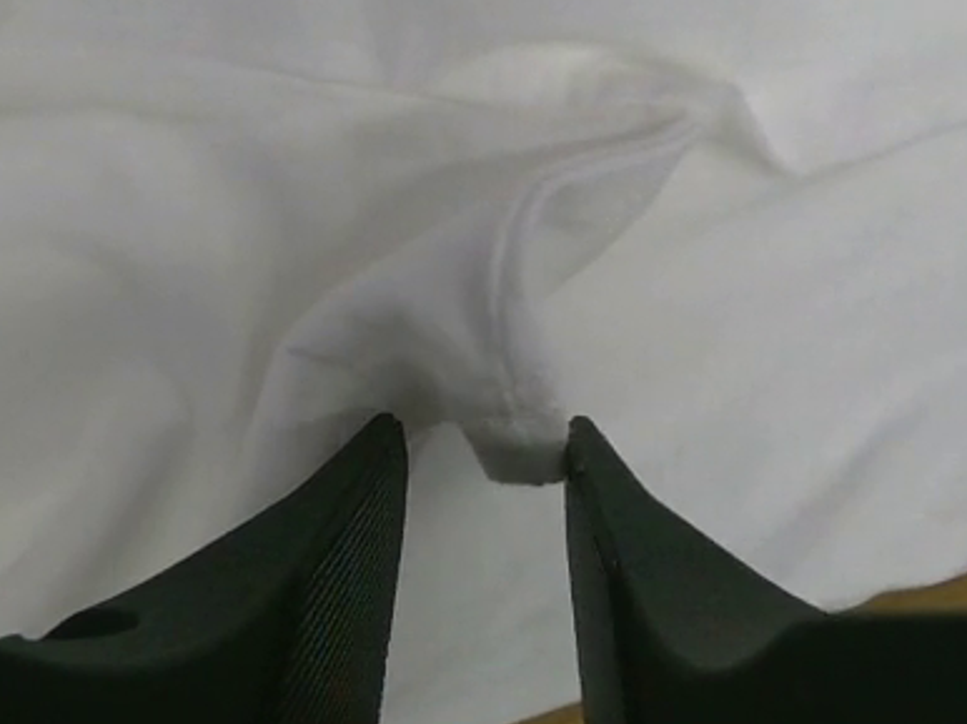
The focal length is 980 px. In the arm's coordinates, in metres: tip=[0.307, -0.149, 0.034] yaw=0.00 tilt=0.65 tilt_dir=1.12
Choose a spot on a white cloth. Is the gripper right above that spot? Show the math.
White cloth: pixel (216, 81)
Going straight down, the gripper lands at: (459, 409)
Gap right in the picture ≈ -0.033 m
Gap up in the picture ≈ 0.053 m
Picture right, in the arm's axes = (cos(yaw), sin(yaw)) = (cos(0.00), sin(0.00)) = (1.000, 0.000)
Picture up, in the arm's axes = (-sin(yaw), cos(yaw)) = (0.000, 1.000)
Move = gap right × picture right + gap up × picture up = -0.033 × (1.000, 0.000) + 0.053 × (0.000, 1.000) = (-0.033, 0.053) m
New position = tip + move = (0.307, -0.149) + (-0.033, 0.053) = (0.274, -0.096) m
Length of the move = √((-0.033)² + 0.053²) = 0.062 m
Lined up (within 0.02 m)? 0.062 ≥ 0.02, so no
